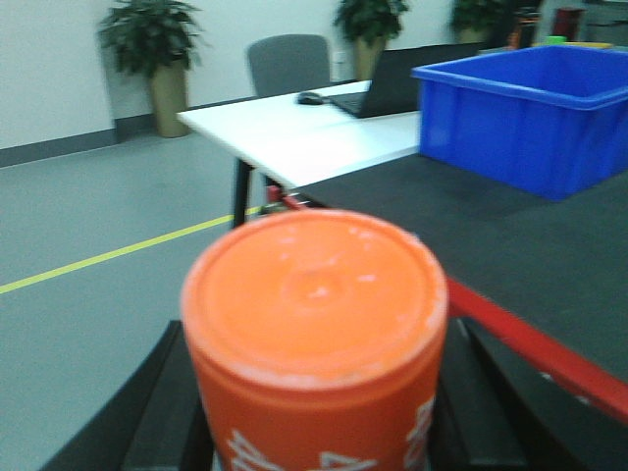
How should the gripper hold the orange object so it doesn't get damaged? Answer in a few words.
Grip its sides gently, without squeezing hard.
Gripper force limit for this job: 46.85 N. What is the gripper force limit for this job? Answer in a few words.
46.85 N
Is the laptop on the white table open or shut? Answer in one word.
Open
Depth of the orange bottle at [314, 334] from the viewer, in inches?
approx. 3.1 inches
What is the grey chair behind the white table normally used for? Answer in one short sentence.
It is used for sitting on.
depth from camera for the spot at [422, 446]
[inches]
approx. 3.5 inches
